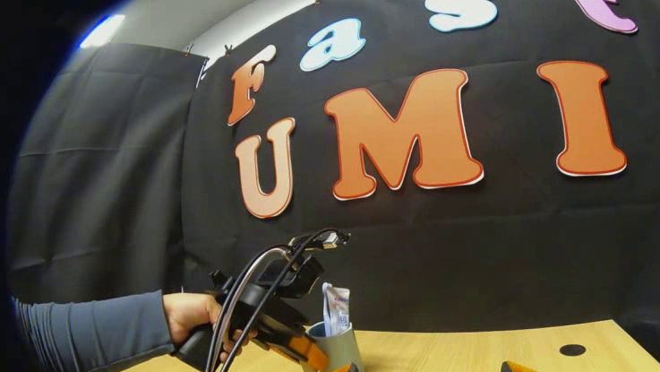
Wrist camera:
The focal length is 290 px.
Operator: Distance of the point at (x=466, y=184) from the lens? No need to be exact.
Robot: ~53 centimeters
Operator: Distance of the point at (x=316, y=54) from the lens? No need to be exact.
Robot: ~84 centimeters
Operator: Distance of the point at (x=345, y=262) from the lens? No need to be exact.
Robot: ~70 centimeters
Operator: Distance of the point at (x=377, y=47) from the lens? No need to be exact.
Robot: ~70 centimeters
